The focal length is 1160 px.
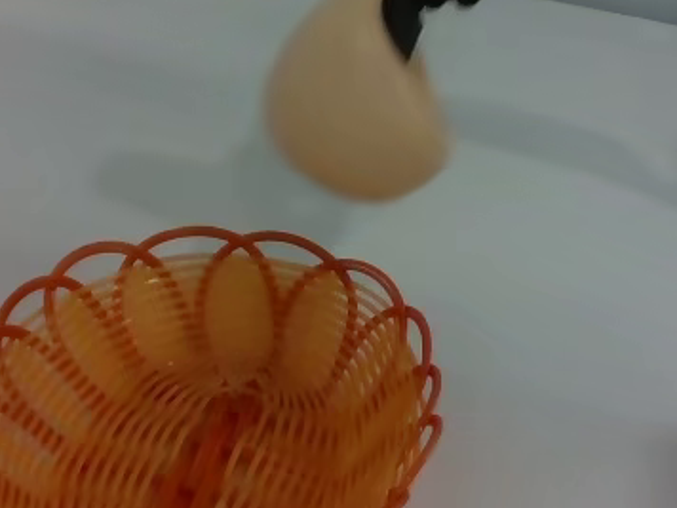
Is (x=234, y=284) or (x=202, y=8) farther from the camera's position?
(x=202, y=8)

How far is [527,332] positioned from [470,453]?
0.09 metres

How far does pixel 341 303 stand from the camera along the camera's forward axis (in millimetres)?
415

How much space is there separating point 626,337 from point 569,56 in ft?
1.13

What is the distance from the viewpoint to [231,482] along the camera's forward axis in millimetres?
357

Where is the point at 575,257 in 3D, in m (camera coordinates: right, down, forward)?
(0.110, 0.002, 0.540)

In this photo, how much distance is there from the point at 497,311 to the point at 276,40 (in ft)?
0.98

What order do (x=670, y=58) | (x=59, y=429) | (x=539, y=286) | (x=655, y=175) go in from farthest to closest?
(x=670, y=58)
(x=655, y=175)
(x=539, y=286)
(x=59, y=429)

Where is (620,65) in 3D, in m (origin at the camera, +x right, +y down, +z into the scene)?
(0.191, -0.128, 0.786)

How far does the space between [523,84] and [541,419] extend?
13.43 inches

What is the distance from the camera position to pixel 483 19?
82.6 cm

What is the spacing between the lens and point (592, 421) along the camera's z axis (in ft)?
1.42

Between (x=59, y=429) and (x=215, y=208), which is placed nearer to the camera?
(x=59, y=429)

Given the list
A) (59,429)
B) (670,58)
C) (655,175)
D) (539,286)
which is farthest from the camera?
(670,58)

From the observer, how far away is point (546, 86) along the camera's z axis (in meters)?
0.73

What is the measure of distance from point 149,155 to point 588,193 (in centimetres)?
22.7

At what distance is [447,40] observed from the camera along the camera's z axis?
0.77 metres

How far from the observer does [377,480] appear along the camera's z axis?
335mm

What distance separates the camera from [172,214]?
0.51 metres

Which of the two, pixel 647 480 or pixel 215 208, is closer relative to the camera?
pixel 647 480

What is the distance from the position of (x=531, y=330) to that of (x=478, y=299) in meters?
0.03

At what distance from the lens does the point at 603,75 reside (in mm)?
766

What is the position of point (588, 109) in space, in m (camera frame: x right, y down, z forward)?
(0.152, -0.088, 0.706)
